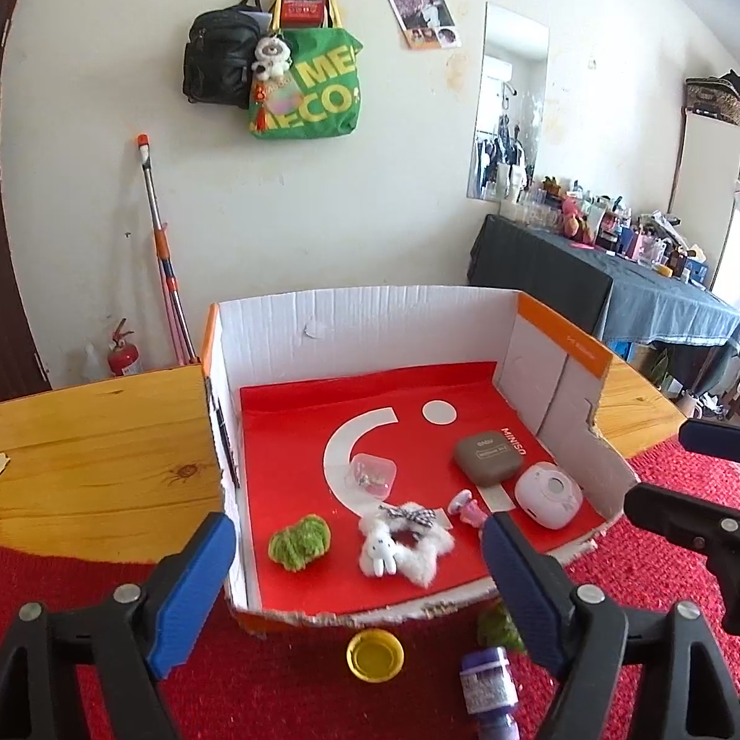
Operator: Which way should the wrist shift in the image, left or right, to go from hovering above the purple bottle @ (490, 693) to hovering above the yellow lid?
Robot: left
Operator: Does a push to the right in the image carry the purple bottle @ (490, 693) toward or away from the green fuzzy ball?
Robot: away from
